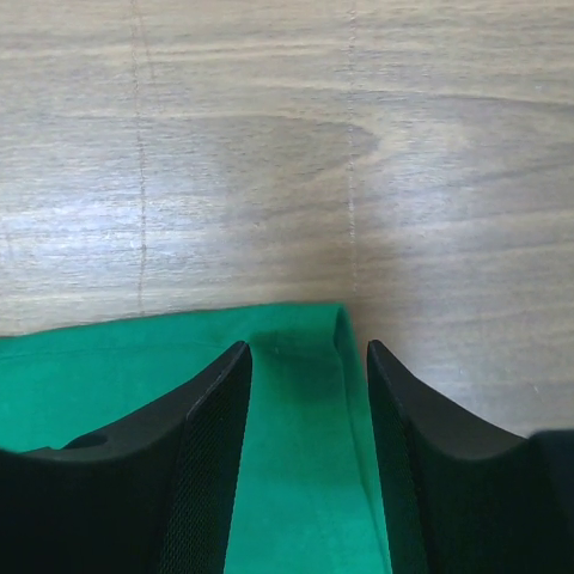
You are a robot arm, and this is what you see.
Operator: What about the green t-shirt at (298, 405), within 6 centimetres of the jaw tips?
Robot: yes
